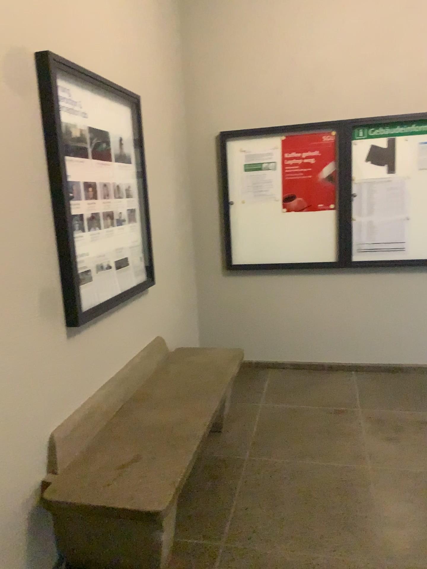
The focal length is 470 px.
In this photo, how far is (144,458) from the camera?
6.34 feet

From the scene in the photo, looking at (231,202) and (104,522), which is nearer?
(104,522)

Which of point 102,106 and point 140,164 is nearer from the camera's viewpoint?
point 102,106

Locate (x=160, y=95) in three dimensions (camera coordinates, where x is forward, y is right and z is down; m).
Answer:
(3.19, -0.36, -1.24)

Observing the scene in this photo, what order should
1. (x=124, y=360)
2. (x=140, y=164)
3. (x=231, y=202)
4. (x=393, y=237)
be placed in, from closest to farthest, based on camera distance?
1. (x=124, y=360)
2. (x=140, y=164)
3. (x=393, y=237)
4. (x=231, y=202)

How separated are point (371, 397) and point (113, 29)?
287 cm

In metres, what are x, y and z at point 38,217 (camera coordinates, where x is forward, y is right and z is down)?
(1.83, -0.68, -0.24)

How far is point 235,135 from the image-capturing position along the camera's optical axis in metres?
3.80

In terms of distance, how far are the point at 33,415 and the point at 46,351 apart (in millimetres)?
248

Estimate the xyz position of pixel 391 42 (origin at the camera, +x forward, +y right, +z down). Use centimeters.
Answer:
(343, 130, -172)

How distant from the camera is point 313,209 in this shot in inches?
148

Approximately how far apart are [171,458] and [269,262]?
2288 mm

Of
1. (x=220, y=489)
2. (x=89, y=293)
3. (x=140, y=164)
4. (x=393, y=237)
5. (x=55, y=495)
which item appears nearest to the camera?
(x=55, y=495)

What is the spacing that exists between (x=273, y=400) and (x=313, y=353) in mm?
735

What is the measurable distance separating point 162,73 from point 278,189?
1.25 meters

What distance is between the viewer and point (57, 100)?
1930 mm

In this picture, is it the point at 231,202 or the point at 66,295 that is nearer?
the point at 66,295

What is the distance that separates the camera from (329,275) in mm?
3838

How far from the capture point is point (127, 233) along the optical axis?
264 cm

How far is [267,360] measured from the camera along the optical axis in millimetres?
4086

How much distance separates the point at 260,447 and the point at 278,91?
262cm

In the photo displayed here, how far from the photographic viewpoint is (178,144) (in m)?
3.64

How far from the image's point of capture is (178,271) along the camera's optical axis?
363cm
